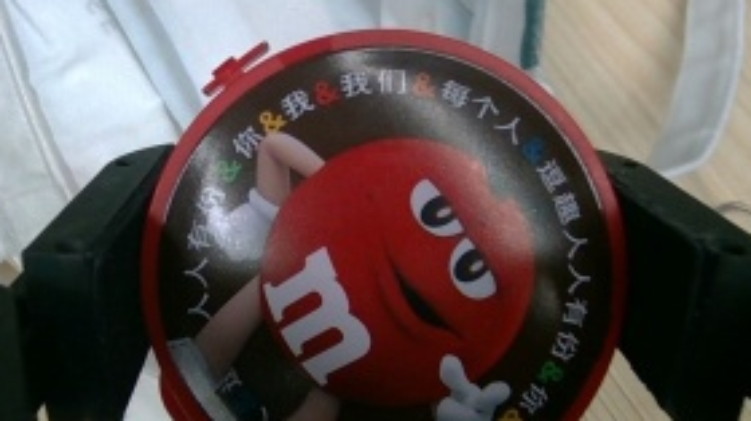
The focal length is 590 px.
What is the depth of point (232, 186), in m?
0.075
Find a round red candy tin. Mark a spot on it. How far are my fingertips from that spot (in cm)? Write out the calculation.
Where the fingertips would meet: pixel (364, 178), depth ~ 11.2 cm
Round red candy tin: pixel (384, 231), depth ~ 7.4 cm
Ahead = object depth - fingertip depth = 7.4 - 11.2 = -3.8 cm
Right of the fingertips ~ 0.0 cm
Down from the fingertips ~ 0.5 cm
Straight-line distance = sqrt(ahead**2 + right**2 + down**2) = sqrt((-3.8)**2 + 0.0**2 + 0.5**2) = 3.8 cm
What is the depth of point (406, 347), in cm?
7.4
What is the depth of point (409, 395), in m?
0.075
